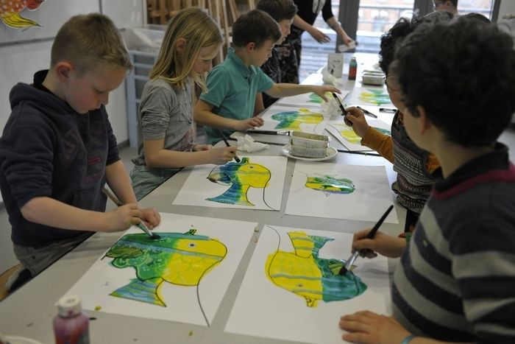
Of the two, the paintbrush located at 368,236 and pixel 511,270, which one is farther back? the paintbrush located at 368,236
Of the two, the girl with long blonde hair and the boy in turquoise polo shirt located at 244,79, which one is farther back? the boy in turquoise polo shirt
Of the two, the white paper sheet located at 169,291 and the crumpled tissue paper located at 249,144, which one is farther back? the crumpled tissue paper
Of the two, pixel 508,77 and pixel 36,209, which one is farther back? pixel 36,209
